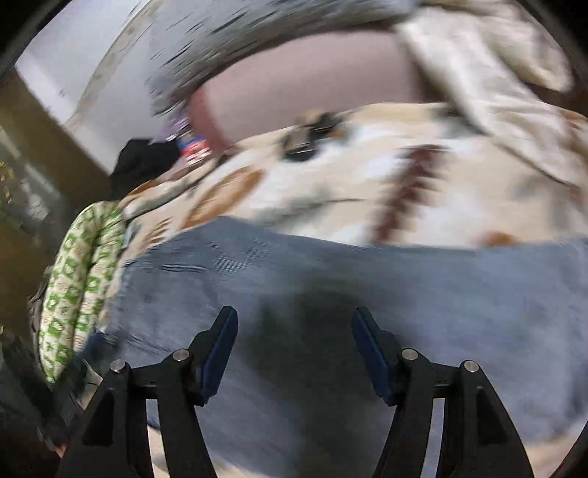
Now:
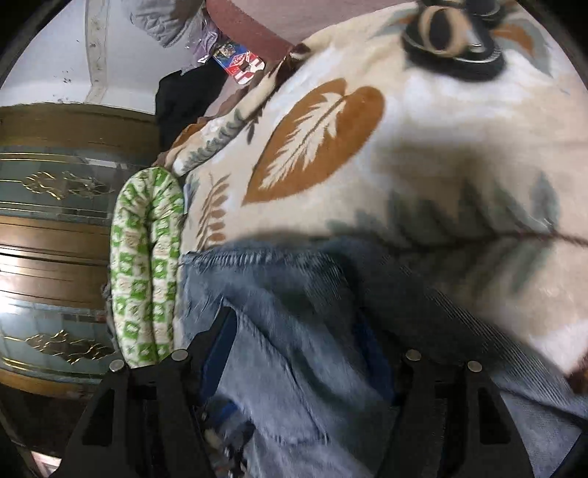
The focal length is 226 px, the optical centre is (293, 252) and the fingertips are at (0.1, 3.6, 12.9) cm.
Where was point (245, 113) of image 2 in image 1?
[191, 180]
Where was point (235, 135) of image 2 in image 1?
[180, 194]
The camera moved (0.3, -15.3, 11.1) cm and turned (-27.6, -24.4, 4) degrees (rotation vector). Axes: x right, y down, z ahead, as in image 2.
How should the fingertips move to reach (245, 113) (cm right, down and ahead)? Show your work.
In image 1: (191, 180)
Lens distortion: too large to triangulate
Estimated depth: about 25.1 cm
Right of the camera: about -6.2 cm
Down from the camera: about -18.2 cm
Offset = (right, down, depth) - fingertips = (-6.2, -18.2, 25.1) - (0.1, 3.6, 12.9) = (-6.3, -21.8, 12.2) cm
Between the fingers? no
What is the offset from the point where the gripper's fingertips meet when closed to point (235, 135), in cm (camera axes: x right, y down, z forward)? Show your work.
In image 1: (180, 194)
Lens distortion: too large to triangulate
Estimated depth: about 27.9 cm
Right of the camera: about -8.1 cm
Down from the camera: about -16.3 cm
Offset = (right, down, depth) - fingertips = (-8.1, -16.3, 27.9) - (0.1, 3.6, 12.9) = (-8.2, -19.9, 15.0) cm
Between the fingers? no
